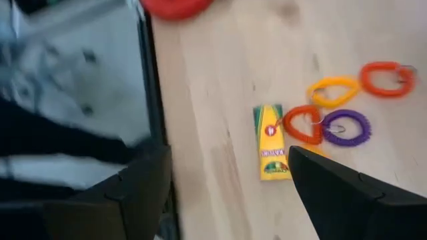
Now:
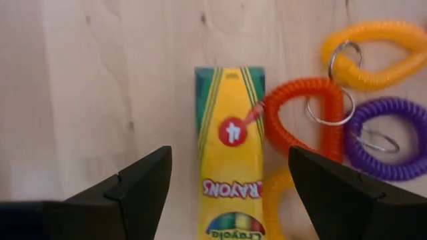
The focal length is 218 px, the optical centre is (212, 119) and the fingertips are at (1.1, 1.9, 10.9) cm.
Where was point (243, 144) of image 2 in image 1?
[275, 134]
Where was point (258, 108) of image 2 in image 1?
[280, 120]
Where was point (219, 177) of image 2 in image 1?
[266, 148]
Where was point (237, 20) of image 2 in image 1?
[269, 85]
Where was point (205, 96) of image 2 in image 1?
[258, 118]
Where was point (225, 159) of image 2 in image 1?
[268, 141]
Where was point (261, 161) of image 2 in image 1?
[283, 141]
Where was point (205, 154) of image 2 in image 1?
[260, 140]
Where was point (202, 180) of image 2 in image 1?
[260, 150]
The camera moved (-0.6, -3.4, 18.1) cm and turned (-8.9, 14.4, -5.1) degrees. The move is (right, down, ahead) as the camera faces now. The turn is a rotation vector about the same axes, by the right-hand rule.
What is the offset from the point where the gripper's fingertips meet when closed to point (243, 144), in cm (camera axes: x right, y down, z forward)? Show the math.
In image 1: (275, 134)
Lens distortion: small
Without the rotation = (275, 134) rotated by (8.9, -14.4, 5.1) degrees = (218, 103)
Disparity in y = 103 - 144 = -41 px
Pixels from centre = 103 - 119 = -16 px
Depth = (focal length * move down - pixels from centre * move ahead) / disparity = (218 * (-3.4) - (-16) * 18.1) / (-41) = (-741.2 - (-289.6)) / (-41) = -451.6 / (-41) = 11.0 cm
Right of the camera = (x - centre x) * depth / focal length = (243 - 212) * 11.0 / 218 = 1.6 cm
Down from the camera = (y - centre y) * depth / focal length = (144 - 119) * 11.0 / 218 = 1.3 cm
From the fingertips = (right, down, depth) - fingertips = (1.6, 1.3, 11.0) - (1.1, 1.9, 10.9) = (0.5, -0.6, 0.1) cm
Between the fingers? yes
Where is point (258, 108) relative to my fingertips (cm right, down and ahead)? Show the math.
In image 1: (280, 120)
Lens distortion: small
Without the rotation = (280, 120) rotated by (8.9, -14.4, 5.1) degrees = (225, 90)
Disparity in x = 225 - 258 = -33 px
Pixels from centre = 225 - 212 = 13 px
Depth = (focal length * move right - pixels from centre * move ahead) / disparity = (218 * (-0.6) - 13 * 18.1) / (-33) = (-130.8 - 235.3) / (-33) = -366.1 / (-33) = 11.1 cm
Right of the camera = (x - centre x) * depth / focal length = (258 - 212) * 11.1 / 218 = 2.3 cm
Down from the camera = (y - centre y) * depth / focal length = (108 - 119) * 11.1 / 218 = -0.6 cm
From the fingertips = (right, down, depth) - fingertips = (2.3, -0.6, 11.1) - (1.1, 1.9, 10.9) = (1.2, -2.5, 0.2) cm
Between the fingers? no
